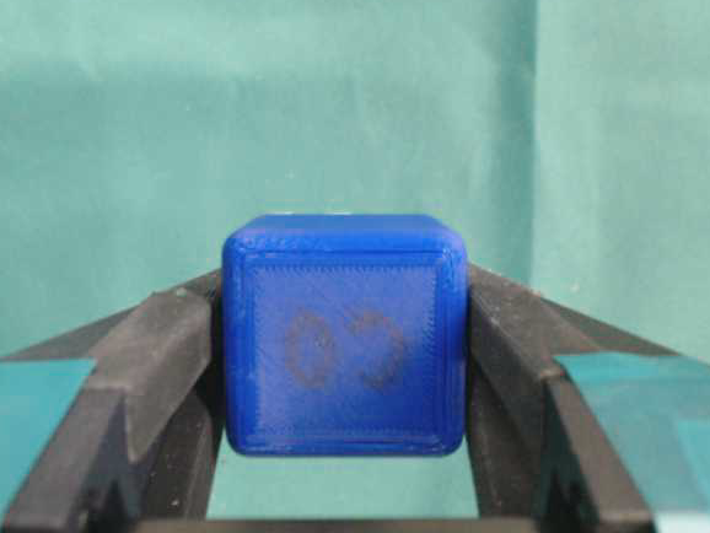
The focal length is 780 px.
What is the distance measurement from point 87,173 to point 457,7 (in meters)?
0.15

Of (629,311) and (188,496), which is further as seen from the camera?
(629,311)

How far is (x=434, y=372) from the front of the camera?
4.97 inches

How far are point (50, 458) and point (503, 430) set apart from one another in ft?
0.22

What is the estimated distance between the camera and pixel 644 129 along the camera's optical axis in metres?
0.30

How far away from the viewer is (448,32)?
290 millimetres

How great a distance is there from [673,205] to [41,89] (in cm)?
24.1

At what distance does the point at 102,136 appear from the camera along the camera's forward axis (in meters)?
0.29

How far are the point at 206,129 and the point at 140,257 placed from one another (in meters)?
0.05

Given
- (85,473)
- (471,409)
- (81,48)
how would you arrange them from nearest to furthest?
(85,473) < (471,409) < (81,48)

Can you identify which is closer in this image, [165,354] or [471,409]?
[165,354]

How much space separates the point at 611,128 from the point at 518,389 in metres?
0.22

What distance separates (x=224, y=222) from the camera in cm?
29.2

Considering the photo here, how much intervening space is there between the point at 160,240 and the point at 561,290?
153mm

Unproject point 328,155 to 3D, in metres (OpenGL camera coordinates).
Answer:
(-0.010, 0.042, -0.292)

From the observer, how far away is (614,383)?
9.6 cm

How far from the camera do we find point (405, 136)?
29.3 cm

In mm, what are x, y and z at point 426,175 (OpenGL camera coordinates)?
(27, 34, -294)

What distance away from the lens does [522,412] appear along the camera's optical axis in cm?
10.0

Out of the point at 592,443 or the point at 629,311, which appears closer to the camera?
the point at 592,443

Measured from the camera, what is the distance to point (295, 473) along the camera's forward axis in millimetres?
300

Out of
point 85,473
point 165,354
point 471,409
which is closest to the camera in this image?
point 85,473

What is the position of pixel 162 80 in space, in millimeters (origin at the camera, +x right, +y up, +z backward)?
(-71, 69, -287)
